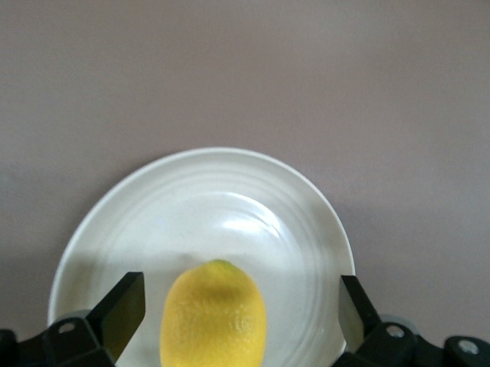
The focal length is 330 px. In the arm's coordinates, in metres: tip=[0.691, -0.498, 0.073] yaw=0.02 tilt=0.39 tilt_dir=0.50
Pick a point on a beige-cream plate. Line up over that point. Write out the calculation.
Beige-cream plate: pixel (243, 197)
Where the gripper would land: (231, 280)
Gap right in the picture: about 0.021 m
Gap up in the picture: about 0.046 m
Picture right, in the arm's axes = (cos(yaw), sin(yaw)) = (cos(0.02), sin(0.02)) = (1.000, 0.020)
Picture up, in the arm's axes = (-sin(yaw), cos(yaw)) = (-0.020, 1.000)
Move = gap right * picture right + gap up * picture up = 0.021 * (1.000, 0.020) + 0.046 * (-0.020, 1.000) = (0.020, 0.046) m
New position = tip + move = (0.691, -0.498) + (0.020, 0.046) = (0.711, -0.452) m
Distance to move = sqrt(0.020^2 + 0.046^2) = 0.050 m
Lined up before the move (within 0.02 m)? 0.050 >= 0.02, so no
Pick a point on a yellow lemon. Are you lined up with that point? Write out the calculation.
Yellow lemon: pixel (213, 316)
Where the gripper would land: (231, 280)
Gap right in the picture: about -0.012 m
Gap up in the picture: about -0.015 m
Picture right, in the arm's axes = (cos(yaw), sin(yaw)) = (cos(0.02), sin(0.02)) = (1.000, 0.020)
Picture up, in the arm's axes = (-sin(yaw), cos(yaw)) = (-0.020, 1.000)
Move = gap right * picture right + gap up * picture up = -0.012 * (1.000, 0.020) + (-0.015) * (-0.020, 1.000) = (-0.012, -0.015) m
New position = tip + move = (0.691, -0.498) + (-0.012, -0.015) = (0.679, -0.513) m
Distance to move = sqrt((-0.012)^2 + (-0.015)^2) = 0.019 m
Lined up (within 0.02 m)? 0.019 < 0.02, so yes
